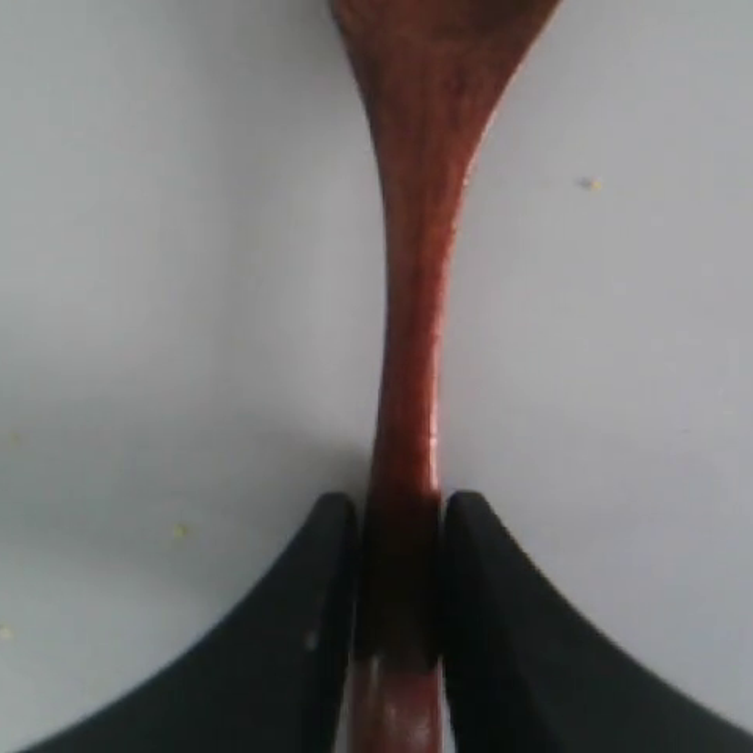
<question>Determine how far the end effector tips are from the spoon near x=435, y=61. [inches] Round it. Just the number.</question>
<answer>3</answer>
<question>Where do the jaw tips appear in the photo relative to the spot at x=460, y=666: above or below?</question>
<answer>above</answer>
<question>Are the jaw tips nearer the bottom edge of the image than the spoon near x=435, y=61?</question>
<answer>yes</answer>
